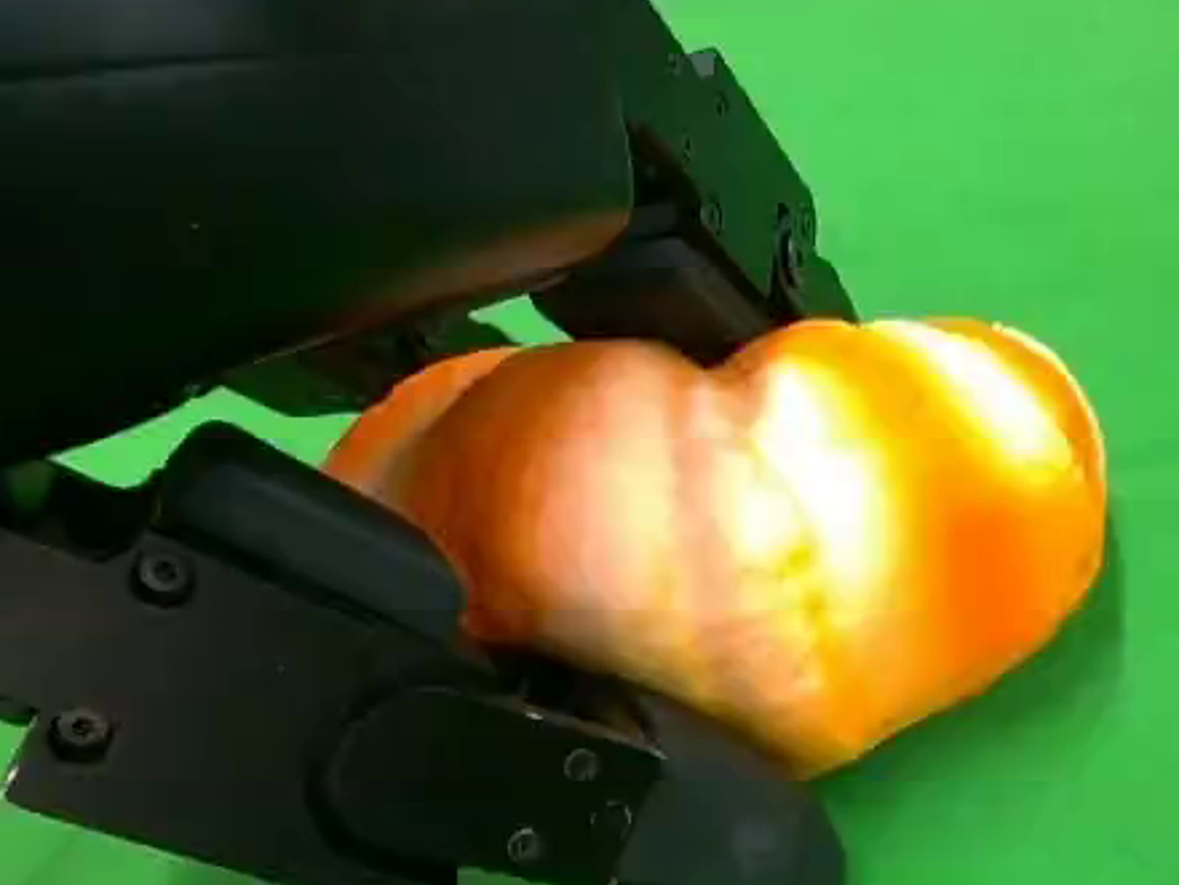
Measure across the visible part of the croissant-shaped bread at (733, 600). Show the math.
Physical size ≈ 4.0 cm
Endpoints: (710, 369), (746, 731)
Apparent size = √((746 − 710)² + (731 − 369)²) = 364 px
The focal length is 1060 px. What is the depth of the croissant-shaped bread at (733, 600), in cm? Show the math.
Distance = focal length × physical size / apparent size = 1060 × 4.0 / 364 = 11.6 cm
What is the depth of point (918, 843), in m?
0.125
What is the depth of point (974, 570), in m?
0.121
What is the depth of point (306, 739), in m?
0.086
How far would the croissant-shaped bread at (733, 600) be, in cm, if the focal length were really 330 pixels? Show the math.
Distance = focal length × physical size / apparent size = 330 × 4.0 / 364 = 3.6 cm
